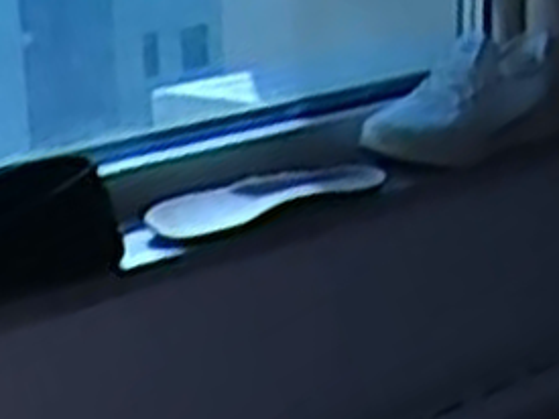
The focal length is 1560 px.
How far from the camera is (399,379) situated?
146.6cm

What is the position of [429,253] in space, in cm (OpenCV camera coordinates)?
(14.7, 4.3, 153.0)

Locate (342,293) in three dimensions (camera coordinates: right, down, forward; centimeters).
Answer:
(5.8, 7.8, 145.0)

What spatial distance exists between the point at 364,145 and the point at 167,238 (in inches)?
12.38

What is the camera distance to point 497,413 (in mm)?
1568

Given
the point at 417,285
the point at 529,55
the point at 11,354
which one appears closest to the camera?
the point at 11,354

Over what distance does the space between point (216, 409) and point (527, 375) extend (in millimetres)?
389

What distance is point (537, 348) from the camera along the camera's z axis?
156.0 centimetres

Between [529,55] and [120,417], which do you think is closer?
[120,417]

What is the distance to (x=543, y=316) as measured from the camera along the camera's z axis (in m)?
1.562

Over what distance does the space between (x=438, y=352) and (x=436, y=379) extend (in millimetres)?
26

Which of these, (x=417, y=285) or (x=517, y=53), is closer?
(x=417, y=285)

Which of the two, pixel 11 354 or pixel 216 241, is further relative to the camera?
pixel 216 241

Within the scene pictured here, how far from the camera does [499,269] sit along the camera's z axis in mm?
1540

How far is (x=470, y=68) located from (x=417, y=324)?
309mm

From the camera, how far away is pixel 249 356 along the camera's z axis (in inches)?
53.94

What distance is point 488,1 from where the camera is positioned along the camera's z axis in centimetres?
172.6

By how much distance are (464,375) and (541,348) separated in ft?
0.281

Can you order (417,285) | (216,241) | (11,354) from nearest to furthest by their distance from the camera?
(11,354) → (216,241) → (417,285)

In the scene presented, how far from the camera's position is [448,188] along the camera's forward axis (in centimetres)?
152.4

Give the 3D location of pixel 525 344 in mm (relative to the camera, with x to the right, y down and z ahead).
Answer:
(247, 136, 1555)

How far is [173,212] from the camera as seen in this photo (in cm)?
138.1

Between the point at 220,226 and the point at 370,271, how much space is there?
7.18 inches
